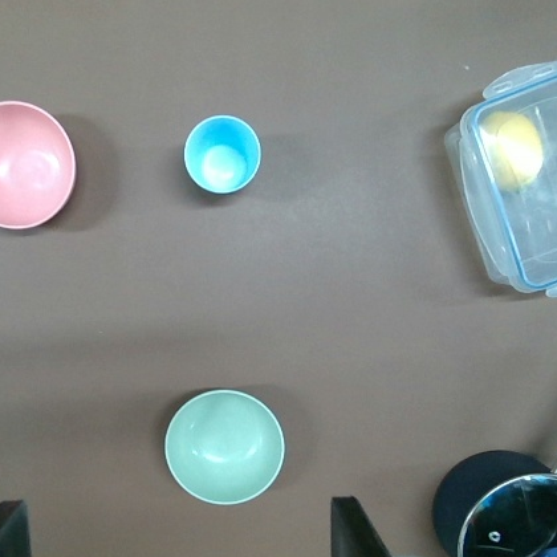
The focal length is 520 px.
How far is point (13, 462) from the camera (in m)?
0.641
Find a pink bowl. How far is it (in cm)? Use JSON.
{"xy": [15, 165], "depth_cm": 59.0}
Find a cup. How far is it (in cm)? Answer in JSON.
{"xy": [224, 154], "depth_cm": 58.5}
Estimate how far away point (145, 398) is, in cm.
62.5
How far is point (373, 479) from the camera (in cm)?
62.7
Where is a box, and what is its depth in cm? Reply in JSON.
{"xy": [552, 183], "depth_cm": 54.3}
